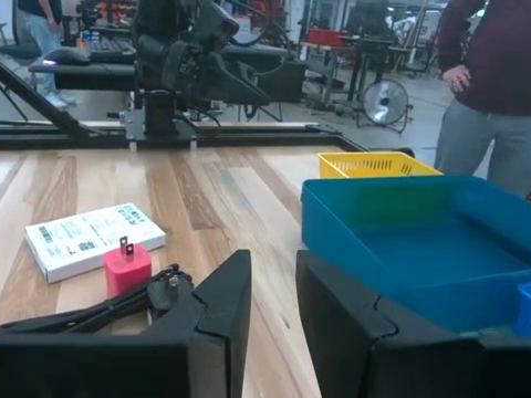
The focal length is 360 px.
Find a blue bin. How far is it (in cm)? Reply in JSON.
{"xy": [439, 238], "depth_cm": 44.6}
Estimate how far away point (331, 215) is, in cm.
33.5
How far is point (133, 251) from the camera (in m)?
0.30
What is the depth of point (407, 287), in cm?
25.1
